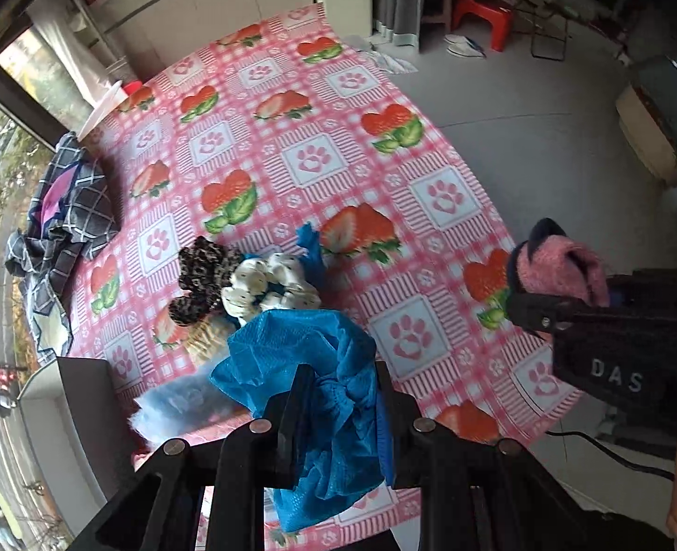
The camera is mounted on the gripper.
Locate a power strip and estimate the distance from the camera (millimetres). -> Not visible
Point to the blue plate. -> Not found
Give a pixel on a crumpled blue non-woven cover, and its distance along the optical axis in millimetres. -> column 319, row 354, 118 millimeters
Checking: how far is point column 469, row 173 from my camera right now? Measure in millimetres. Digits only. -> 319
